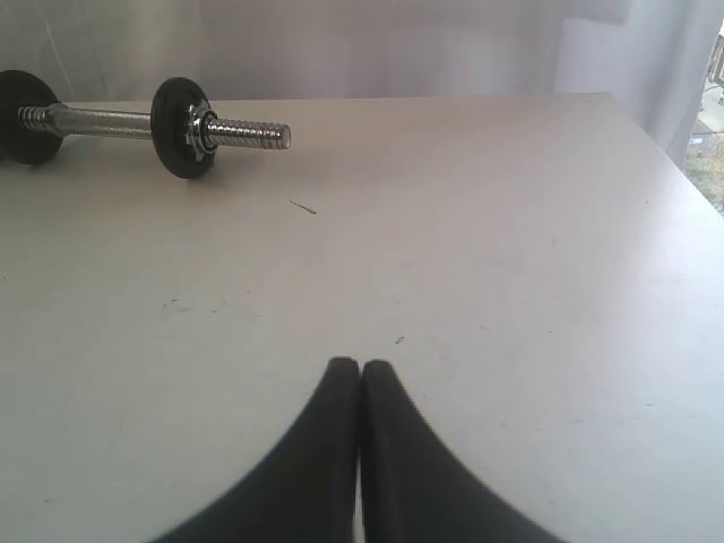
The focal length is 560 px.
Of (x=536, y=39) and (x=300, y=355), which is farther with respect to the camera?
(x=536, y=39)

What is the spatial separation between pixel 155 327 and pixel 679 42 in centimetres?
67.7

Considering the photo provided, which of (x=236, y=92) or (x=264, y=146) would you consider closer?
(x=264, y=146)

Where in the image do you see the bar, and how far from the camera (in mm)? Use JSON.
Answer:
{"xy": [103, 119], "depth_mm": 538}

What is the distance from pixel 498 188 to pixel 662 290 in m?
0.169

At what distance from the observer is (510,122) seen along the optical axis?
61.8 cm

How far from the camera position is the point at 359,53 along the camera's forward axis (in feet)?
2.393

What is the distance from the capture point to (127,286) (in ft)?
1.406

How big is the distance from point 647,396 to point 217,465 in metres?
0.238

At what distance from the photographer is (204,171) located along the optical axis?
554mm

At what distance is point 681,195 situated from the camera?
0.474m

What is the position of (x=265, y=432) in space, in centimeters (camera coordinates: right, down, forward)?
(-5.3, 10.3, 31.1)

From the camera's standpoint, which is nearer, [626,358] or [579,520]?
[579,520]

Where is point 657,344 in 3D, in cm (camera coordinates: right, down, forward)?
(18.1, 5.9, 34.2)

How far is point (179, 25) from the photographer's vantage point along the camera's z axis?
2.370ft

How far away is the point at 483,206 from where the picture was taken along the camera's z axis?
483 millimetres

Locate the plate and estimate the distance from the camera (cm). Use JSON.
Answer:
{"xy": [175, 110], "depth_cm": 50.0}

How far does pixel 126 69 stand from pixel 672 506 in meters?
0.772

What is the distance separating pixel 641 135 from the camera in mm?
568
